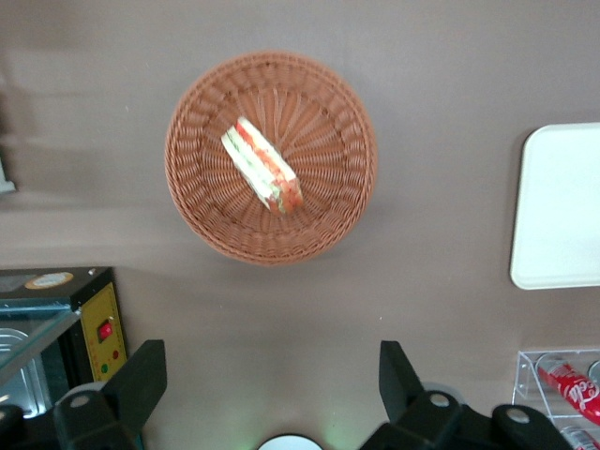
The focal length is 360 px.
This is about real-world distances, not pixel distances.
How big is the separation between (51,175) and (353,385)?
61.5 cm

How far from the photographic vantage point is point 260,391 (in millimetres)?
664

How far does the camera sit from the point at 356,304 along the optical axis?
62.0 cm

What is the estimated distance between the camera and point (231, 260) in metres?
0.596

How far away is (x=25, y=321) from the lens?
1.577 feet

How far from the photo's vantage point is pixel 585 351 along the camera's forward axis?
648 millimetres

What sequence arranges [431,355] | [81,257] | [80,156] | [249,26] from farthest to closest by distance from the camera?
[431,355] → [81,257] → [80,156] → [249,26]

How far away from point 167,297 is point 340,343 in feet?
1.013

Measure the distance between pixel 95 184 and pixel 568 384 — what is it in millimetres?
814

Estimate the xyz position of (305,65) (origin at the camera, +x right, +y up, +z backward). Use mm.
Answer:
(3, 214, -470)

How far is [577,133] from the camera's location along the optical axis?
546 millimetres

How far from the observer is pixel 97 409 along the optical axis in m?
0.102

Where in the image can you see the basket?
(206, 206)

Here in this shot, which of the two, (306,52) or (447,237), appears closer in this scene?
(306,52)

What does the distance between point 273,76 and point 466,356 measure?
0.572 metres

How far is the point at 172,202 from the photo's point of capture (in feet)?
1.868

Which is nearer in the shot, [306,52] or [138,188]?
[306,52]

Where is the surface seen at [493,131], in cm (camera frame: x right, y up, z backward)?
(28.8, 14.8, -54.6)
